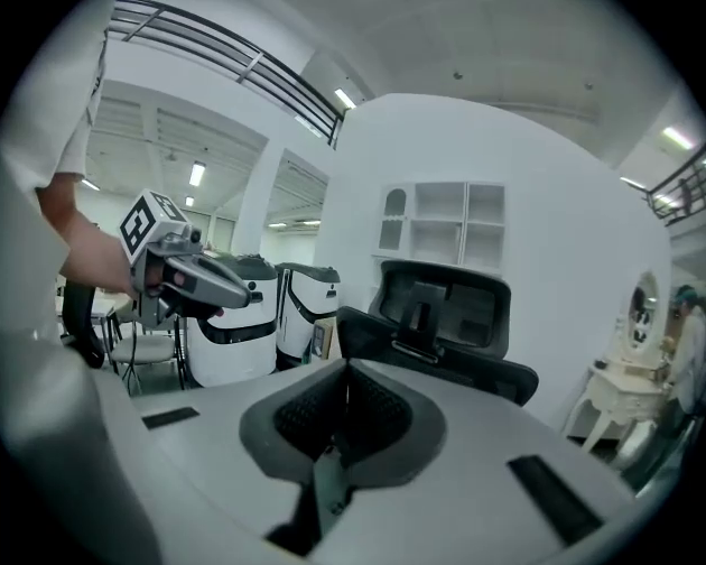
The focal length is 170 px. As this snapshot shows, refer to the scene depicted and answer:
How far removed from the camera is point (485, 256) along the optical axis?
1.027 m

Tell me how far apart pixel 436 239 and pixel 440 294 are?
116.6cm

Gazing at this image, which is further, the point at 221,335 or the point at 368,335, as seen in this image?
the point at 221,335

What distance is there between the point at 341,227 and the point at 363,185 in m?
0.539

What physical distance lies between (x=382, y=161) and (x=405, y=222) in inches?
35.35

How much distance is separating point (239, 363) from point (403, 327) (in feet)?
3.543

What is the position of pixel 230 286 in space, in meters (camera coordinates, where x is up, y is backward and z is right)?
(-0.005, -0.155, -0.129)

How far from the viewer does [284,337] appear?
4.663 ft

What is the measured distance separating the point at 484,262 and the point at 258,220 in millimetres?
2025

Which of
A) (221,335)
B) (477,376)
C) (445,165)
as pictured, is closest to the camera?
(477,376)

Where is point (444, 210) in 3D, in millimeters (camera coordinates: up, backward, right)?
(580, -1205, 738)

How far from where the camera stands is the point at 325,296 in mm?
1513

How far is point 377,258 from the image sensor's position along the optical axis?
4.635ft

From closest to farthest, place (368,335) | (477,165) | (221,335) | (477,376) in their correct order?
(477,376), (368,335), (221,335), (477,165)

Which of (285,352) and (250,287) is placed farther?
(285,352)

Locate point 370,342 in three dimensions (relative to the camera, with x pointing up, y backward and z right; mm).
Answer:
(-148, -403, 43)

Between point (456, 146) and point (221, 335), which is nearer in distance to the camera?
point (221, 335)

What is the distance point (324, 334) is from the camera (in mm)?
1182

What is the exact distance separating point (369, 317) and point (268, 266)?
0.889 meters

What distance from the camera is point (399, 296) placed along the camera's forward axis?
1.329 feet

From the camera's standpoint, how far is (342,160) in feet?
6.548

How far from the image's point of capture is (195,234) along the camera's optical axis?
171 millimetres

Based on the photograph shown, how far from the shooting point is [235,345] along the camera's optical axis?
85.9 centimetres
